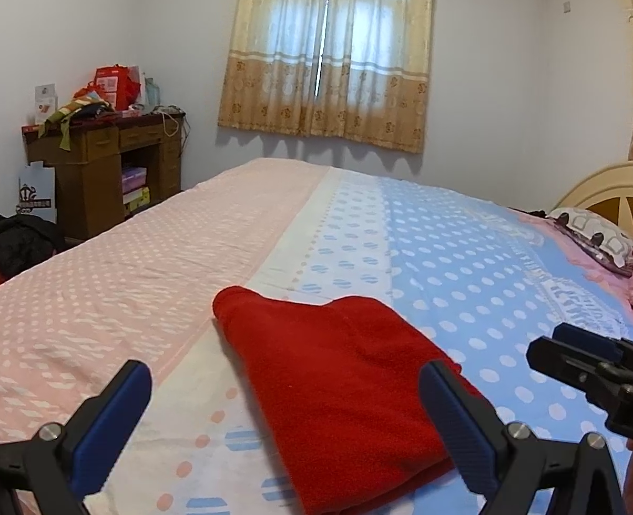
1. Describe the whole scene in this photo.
A large bed with a pink, white and blue patterned cover fills most of a bedroom, and a folded red cloth lies on it near the camera. Black gripper parts with dark blue pads reach in from the bottom and right edges. Behind the bed are a curtained window, pale walls and a wooden desk with assorted items on top.
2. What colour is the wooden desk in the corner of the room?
The desk is brown.
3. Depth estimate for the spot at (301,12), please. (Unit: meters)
1.86 meters.
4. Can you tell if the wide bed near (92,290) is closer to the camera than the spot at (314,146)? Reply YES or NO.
YES.
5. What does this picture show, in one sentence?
It shows robot gripper fingers in front of a folded red cloth on a patterned bed in a bedroom.
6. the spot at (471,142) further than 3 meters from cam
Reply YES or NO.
NO.
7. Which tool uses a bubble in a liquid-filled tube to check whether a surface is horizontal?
A spirit level does this.
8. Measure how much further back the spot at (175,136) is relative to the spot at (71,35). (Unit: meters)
0.91 meters.
